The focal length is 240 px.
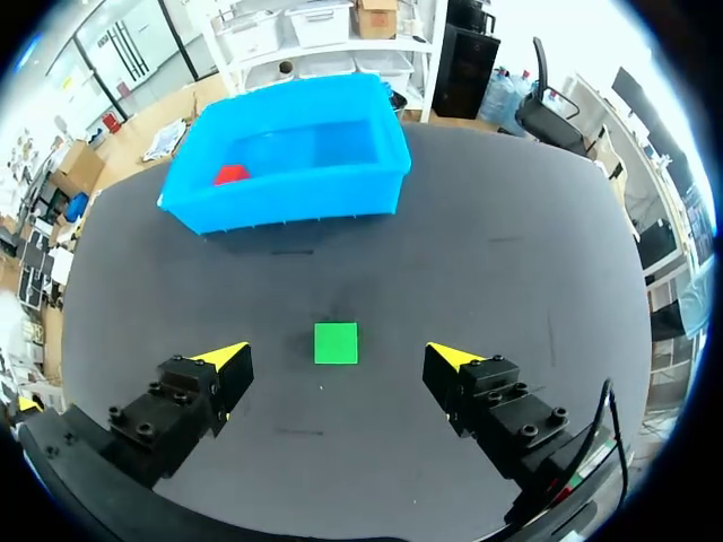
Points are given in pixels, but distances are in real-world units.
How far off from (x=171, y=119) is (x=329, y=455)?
6.469 ft

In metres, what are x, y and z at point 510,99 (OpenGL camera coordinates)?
(1.086, 1.095, -1.033)

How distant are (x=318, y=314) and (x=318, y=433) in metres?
0.102

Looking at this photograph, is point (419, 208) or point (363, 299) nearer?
point (363, 299)

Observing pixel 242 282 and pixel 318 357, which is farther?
pixel 242 282

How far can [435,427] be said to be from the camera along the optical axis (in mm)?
152

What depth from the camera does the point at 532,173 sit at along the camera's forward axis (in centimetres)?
24.0

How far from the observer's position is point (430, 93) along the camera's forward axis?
1.063 meters

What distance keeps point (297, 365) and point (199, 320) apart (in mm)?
109

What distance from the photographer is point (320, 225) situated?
0.224 meters

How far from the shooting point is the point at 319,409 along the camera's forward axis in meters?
0.165

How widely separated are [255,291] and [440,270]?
16.6 cm

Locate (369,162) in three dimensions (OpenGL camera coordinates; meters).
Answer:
(0.024, 0.112, -0.247)

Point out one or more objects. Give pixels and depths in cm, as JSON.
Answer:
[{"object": "green cube", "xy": [337, 342], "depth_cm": 15.7}, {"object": "box", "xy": [288, 188], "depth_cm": 17.5}]

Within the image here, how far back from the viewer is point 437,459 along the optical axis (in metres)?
0.140

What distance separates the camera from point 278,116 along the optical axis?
25.7cm

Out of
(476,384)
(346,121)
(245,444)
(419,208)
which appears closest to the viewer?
(476,384)

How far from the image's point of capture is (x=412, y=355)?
17.7 cm
